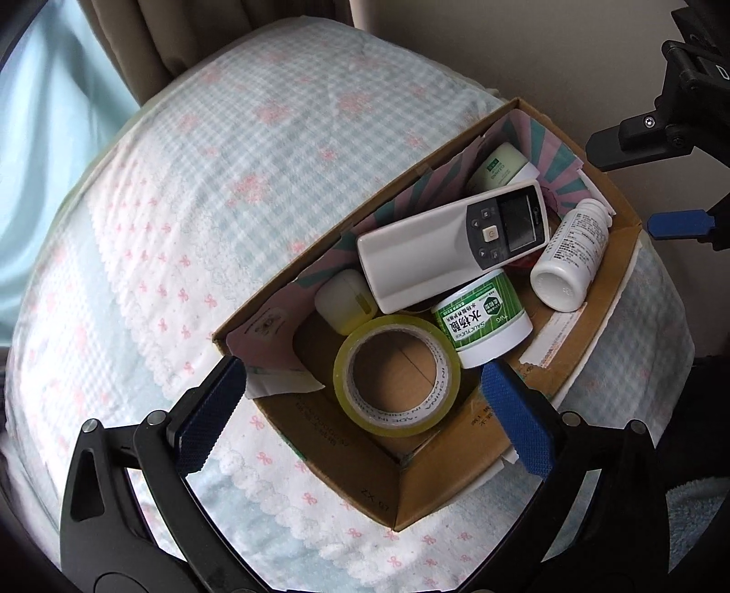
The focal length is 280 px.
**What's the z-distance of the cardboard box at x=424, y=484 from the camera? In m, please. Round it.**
0.15 m

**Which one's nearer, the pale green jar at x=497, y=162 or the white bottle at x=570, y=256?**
The white bottle

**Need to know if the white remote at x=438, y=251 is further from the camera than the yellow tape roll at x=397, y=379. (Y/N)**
N

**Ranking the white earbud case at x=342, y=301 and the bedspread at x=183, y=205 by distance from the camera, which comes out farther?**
The bedspread

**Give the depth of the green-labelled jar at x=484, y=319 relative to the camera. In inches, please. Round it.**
7 in

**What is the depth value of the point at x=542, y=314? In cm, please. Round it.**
21 cm

